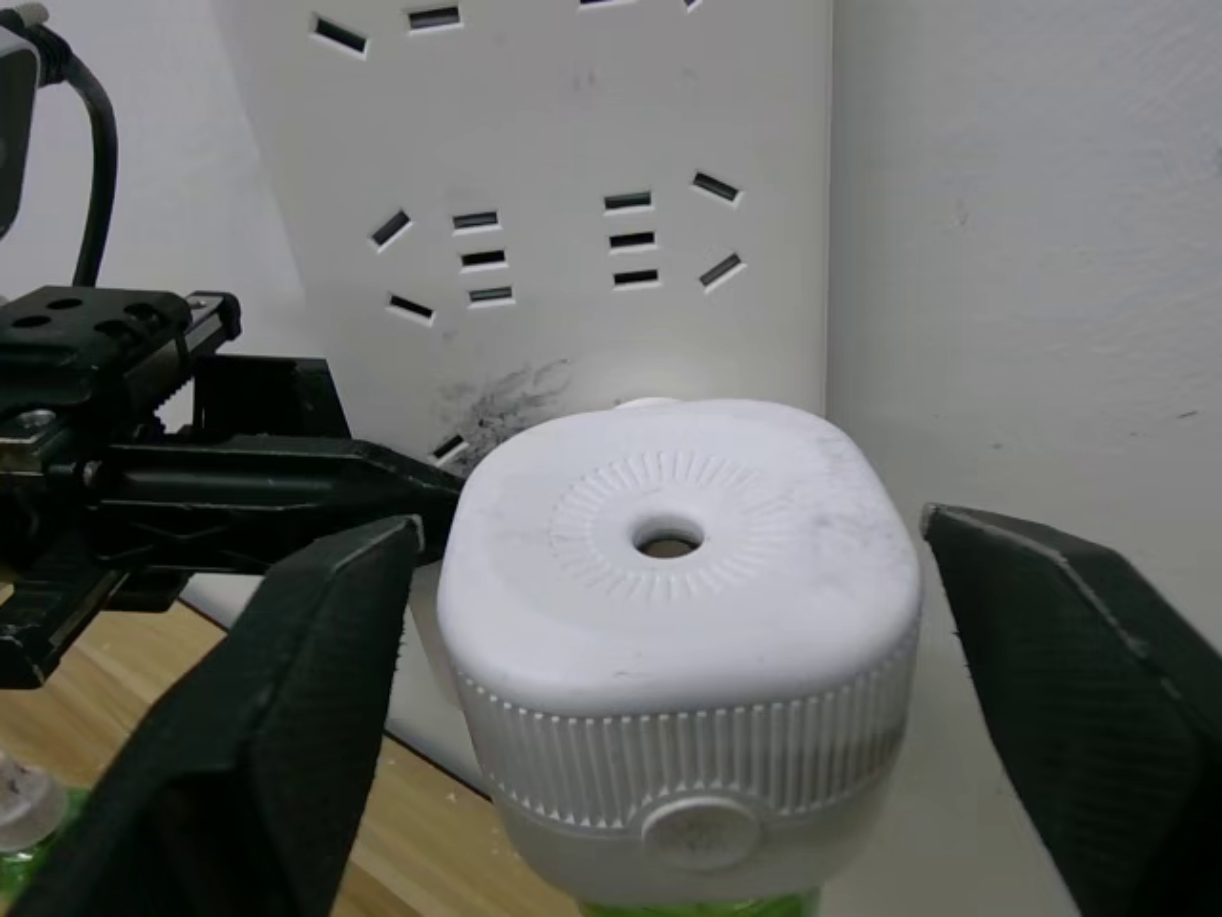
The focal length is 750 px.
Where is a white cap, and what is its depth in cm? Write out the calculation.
Position in the image: (684, 717)
Opposite edges: (457, 668), (914, 636)
Size in pixels = sqrt((914 - 457)^2 + (668 - 636)^2) = 458 px
Physical size ≈ 5.2 cm
Distance = focal length * physical size / size in pixels = 750 * 5.2 / 458 = 8.5 cm
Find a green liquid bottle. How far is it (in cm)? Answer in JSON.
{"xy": [35, 801], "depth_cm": 29.7}
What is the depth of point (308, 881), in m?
0.067
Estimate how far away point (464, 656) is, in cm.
8.6
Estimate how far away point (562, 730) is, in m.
0.080
